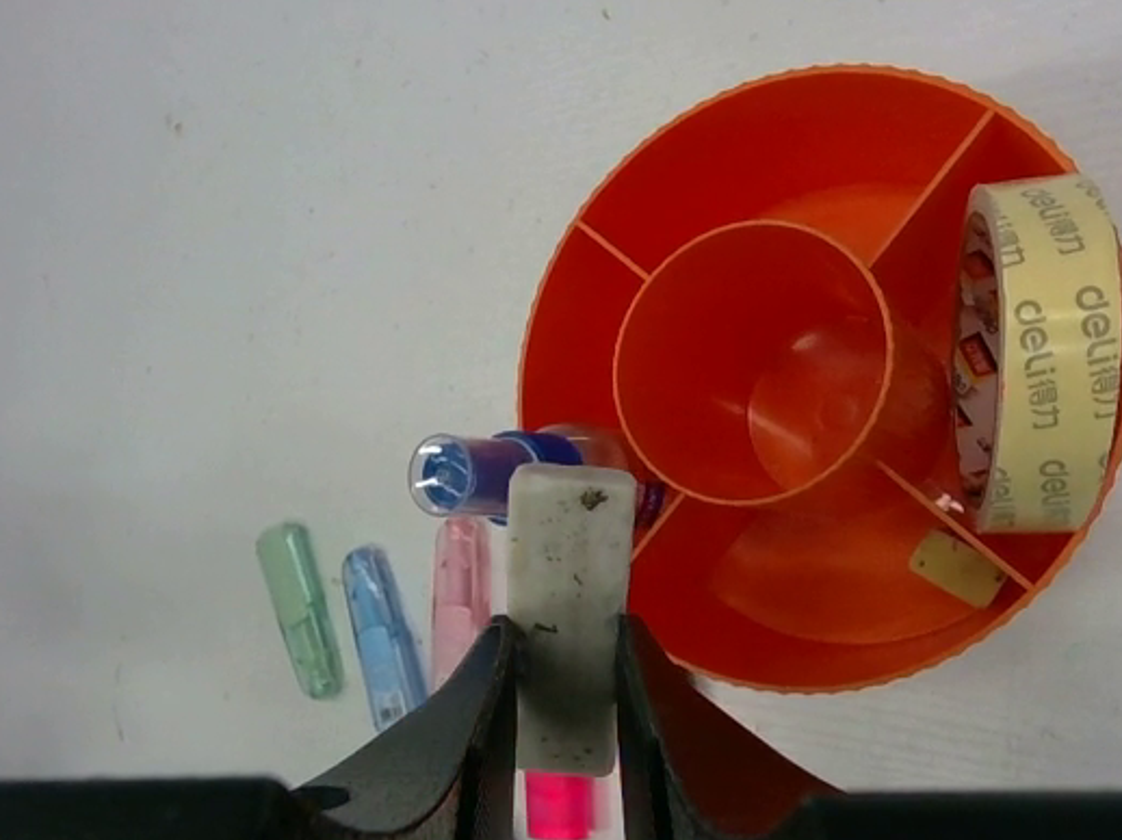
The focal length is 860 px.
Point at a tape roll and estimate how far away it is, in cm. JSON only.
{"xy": [1049, 356], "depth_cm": 14.1}
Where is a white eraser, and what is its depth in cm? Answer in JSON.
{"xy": [572, 537], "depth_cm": 14.0}
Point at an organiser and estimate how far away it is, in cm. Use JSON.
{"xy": [822, 683], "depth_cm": 20.1}
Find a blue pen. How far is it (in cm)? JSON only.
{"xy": [484, 466], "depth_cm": 17.3}
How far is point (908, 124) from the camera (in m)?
0.205
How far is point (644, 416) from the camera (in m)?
0.201
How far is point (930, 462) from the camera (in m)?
0.221
